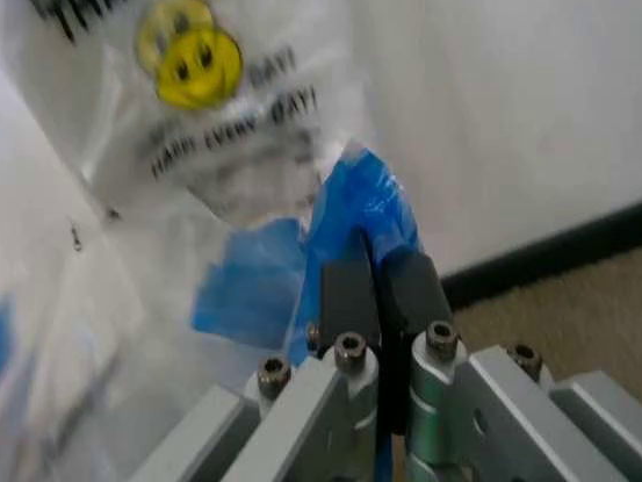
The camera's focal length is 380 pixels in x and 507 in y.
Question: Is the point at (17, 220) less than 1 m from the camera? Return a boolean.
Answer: true

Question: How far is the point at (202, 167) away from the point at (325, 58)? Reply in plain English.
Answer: Straight-line distance, the point at (202, 167) to the point at (325, 58): 0.174 m.

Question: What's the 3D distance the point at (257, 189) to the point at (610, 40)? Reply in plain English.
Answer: The direct distance between the point at (257, 189) and the point at (610, 40) works out to 0.375 m.

